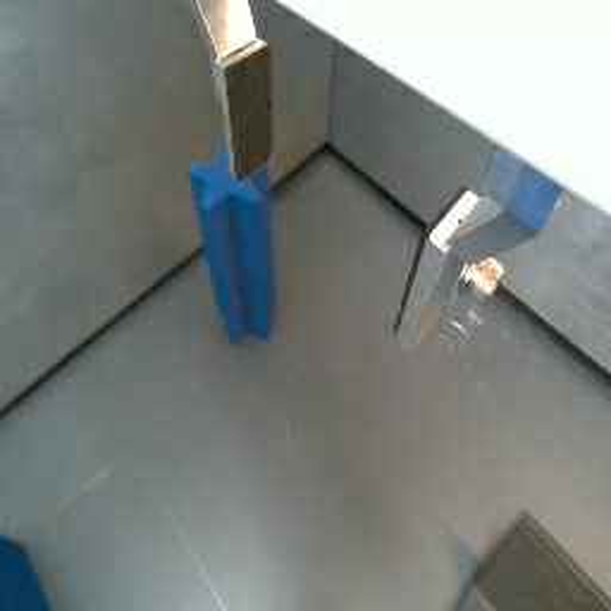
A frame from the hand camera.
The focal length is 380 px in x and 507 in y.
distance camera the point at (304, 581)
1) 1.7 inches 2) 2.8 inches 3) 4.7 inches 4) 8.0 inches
4
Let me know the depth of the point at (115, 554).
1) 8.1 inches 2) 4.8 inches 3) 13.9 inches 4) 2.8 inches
1
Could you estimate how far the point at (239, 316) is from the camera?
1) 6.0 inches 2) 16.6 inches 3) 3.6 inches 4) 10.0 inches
4
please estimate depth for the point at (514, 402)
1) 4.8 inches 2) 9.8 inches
2
